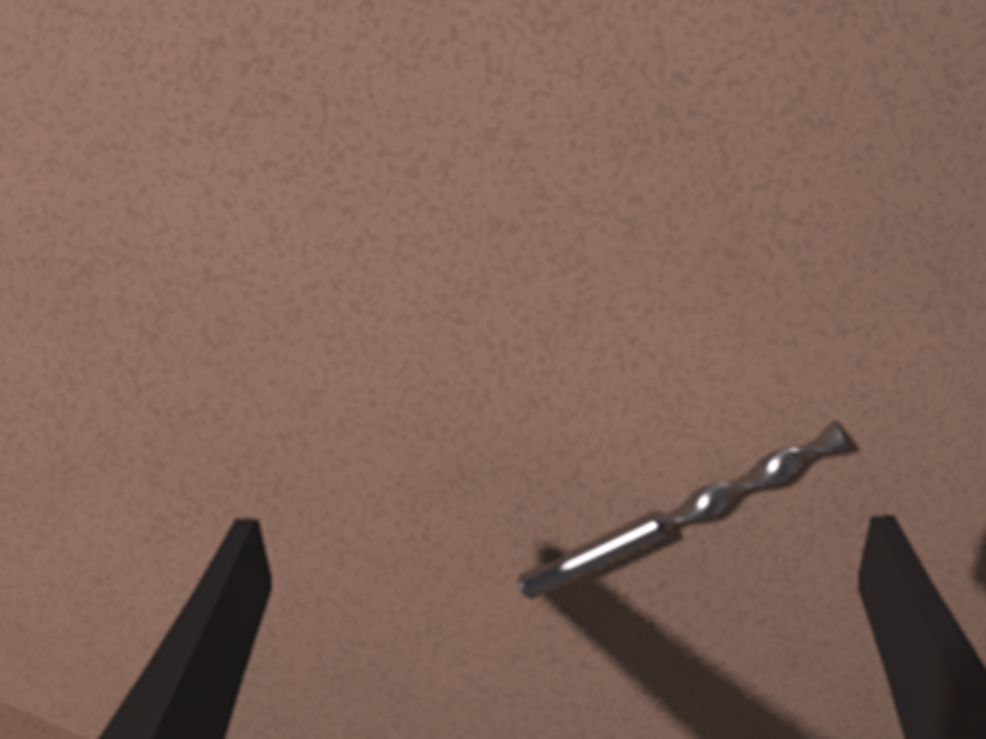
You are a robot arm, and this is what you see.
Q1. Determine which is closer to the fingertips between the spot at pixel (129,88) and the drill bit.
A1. The drill bit

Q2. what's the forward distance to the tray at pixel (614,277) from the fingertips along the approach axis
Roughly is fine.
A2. ~0.04 metres

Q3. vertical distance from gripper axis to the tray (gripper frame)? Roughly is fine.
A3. Up: 0.02 metres

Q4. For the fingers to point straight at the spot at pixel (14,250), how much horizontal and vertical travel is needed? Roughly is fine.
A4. Left: 0.09 metres, then up: 0.02 metres

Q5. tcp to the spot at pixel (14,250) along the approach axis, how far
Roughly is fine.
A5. ~0.04 metres

